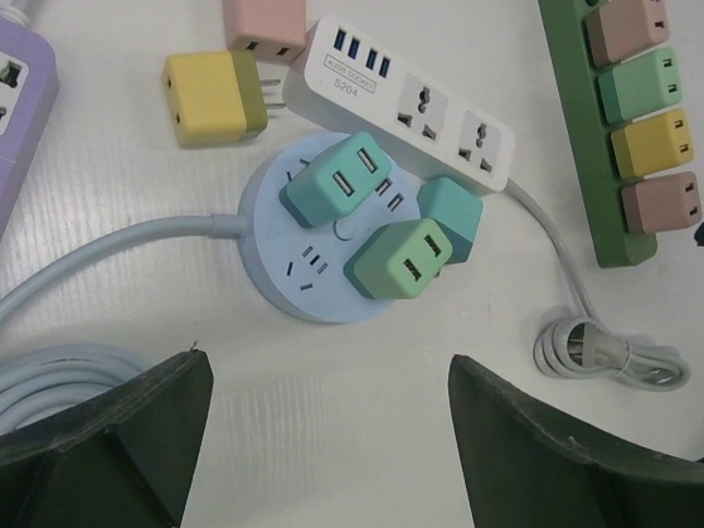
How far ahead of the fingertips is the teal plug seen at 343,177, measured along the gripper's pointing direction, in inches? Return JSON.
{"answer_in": 4.2}

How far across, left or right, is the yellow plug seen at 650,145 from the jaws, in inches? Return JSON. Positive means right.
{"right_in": 9.0}

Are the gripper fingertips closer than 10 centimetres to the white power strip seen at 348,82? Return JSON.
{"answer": false}

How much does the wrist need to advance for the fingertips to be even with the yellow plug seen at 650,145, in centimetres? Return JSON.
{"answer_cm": 24.3}

